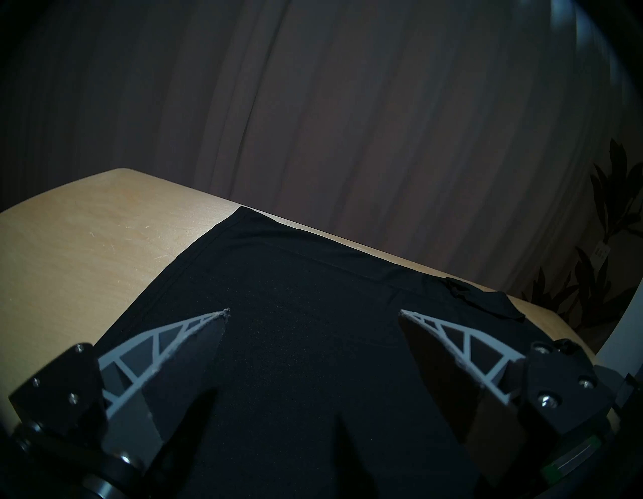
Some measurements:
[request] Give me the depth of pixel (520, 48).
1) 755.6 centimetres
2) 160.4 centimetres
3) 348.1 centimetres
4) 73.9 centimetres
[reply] 4
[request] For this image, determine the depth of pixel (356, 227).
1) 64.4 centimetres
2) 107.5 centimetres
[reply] 2
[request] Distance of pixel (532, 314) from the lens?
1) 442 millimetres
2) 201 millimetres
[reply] 1
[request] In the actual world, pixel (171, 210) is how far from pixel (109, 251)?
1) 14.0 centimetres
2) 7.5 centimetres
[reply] 1
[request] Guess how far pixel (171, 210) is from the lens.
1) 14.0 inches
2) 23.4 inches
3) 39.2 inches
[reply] 1
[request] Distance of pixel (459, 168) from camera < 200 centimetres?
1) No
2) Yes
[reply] 2
